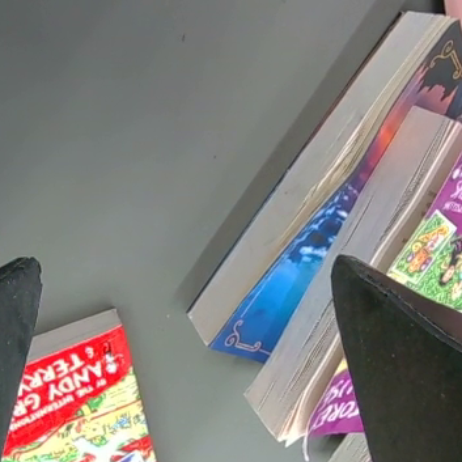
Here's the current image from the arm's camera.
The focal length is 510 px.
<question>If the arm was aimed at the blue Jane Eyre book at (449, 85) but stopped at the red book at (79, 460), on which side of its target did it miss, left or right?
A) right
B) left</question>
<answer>B</answer>
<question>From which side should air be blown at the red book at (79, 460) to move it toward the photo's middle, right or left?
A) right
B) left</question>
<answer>B</answer>
